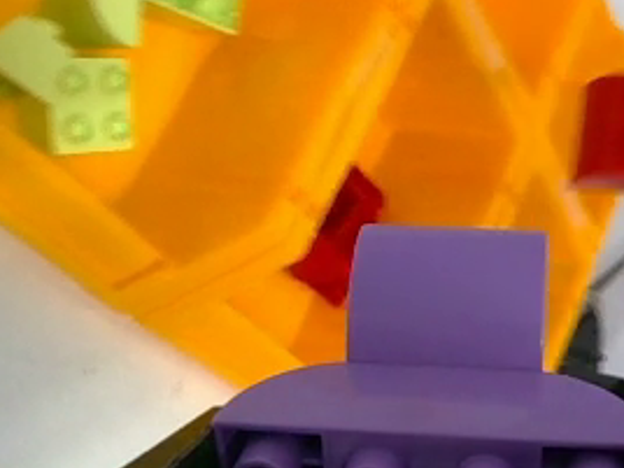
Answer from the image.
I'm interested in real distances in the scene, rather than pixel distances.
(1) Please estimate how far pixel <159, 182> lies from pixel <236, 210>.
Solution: About 4.4 cm.
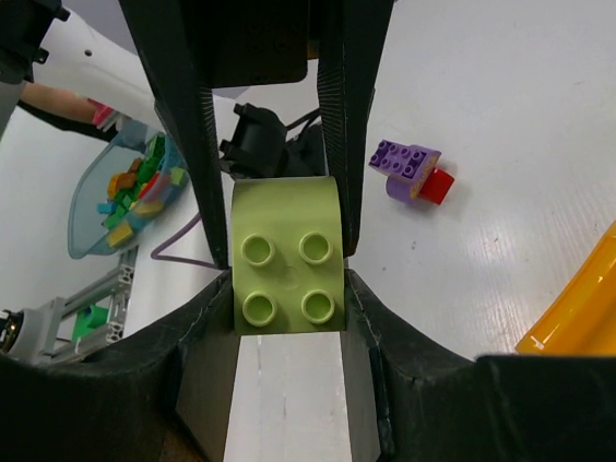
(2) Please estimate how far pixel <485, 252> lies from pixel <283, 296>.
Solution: About 31.5 cm.
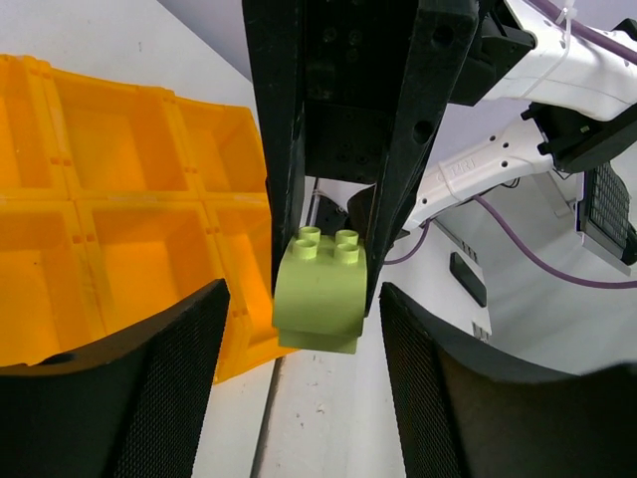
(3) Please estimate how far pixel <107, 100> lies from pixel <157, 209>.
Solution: About 17.2 cm.
